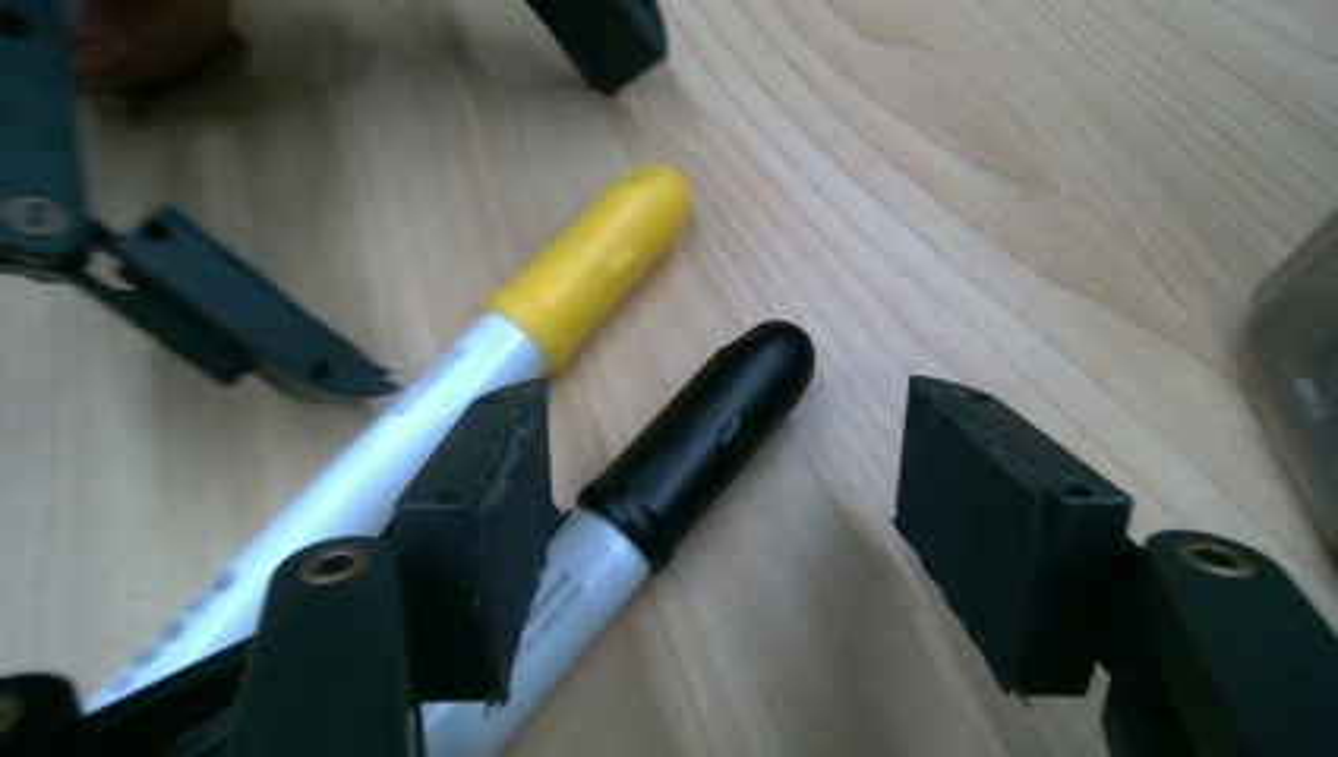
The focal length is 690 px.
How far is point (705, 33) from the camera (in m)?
0.175
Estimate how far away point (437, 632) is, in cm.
6.4
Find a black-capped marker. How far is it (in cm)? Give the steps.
Position in the image: (695, 427)
Opposite edges: (578, 508), (651, 573)
Size in the image = √((651 − 578)² + (573 − 508)²) = 98 px
True size ≈ 1.4 cm
Distance = focal length × true size / size in the image = 690 × 1.4 / 98 = 9.9 cm
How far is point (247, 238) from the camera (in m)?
0.141
